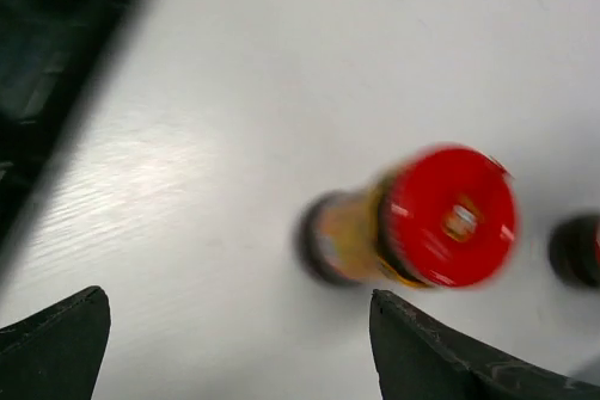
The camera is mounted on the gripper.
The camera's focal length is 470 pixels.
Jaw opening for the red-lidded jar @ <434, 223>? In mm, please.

About 54mm

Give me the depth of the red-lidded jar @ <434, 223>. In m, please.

About 0.202m

